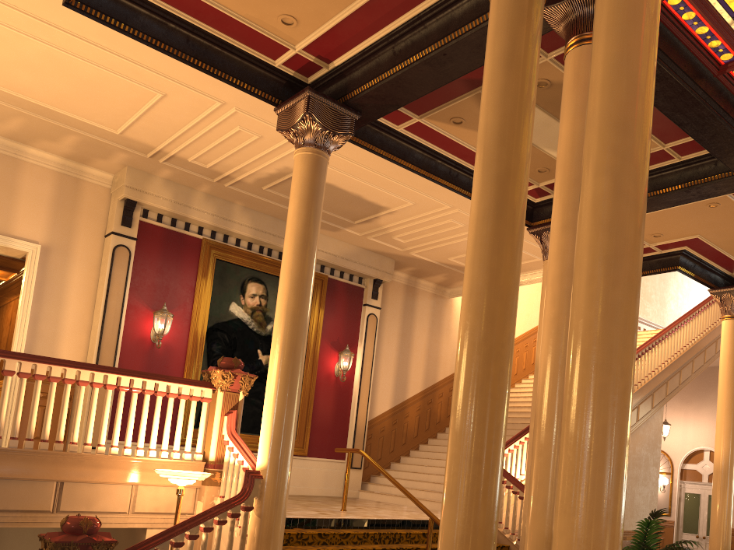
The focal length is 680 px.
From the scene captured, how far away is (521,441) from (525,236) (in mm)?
3516

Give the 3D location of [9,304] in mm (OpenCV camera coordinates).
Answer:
(-6970, 635, 13944)

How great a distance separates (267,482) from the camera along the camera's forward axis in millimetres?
6439

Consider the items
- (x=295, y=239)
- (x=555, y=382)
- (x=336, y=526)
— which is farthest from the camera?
(x=336, y=526)

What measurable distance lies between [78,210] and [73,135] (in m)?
1.30

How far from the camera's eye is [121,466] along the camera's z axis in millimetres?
6885

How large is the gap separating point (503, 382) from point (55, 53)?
21.6 feet

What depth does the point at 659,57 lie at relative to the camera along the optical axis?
6102mm

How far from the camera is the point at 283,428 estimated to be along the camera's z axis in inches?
260

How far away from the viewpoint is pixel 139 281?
11048 mm

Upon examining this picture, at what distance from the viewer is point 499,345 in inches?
156

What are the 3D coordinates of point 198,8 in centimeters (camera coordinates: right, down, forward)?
(-154, -236, 682)

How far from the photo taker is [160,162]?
1051 cm

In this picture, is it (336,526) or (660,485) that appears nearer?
(336,526)

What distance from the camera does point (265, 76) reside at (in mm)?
7587

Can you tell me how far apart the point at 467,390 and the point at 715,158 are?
5.76 metres

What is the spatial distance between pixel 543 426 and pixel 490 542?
39.2 inches

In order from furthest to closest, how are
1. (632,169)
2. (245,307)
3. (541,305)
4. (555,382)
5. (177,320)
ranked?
1. (245,307)
2. (177,320)
3. (541,305)
4. (555,382)
5. (632,169)

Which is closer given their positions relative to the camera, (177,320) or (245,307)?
(177,320)

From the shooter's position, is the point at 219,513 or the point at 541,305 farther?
the point at 541,305

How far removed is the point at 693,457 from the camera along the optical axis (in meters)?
17.8

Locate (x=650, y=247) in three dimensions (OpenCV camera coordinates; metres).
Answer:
(4.72, -0.47, 11.24)

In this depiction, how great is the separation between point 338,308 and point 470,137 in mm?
5665
